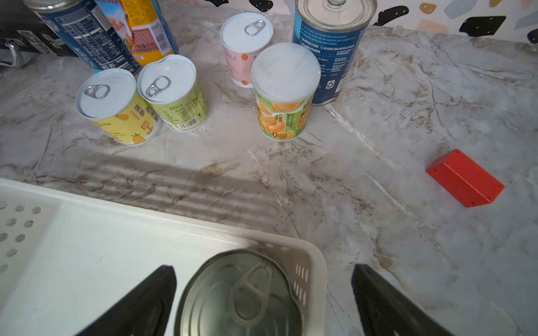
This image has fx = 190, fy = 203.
**Question:** What does the white-lidded can at [169, 85] measure across (meters)?
**Answer:** ~0.064 m

**Question:** Is the navy can at [331, 22] or is the pink can at [247, 29] the farther one from the camera?
**Answer:** the pink can

**Question:** Could you work out the distance between the pink can at [247, 29] and the small red block at [475, 188] (meters)?
**Answer:** ~0.334 m

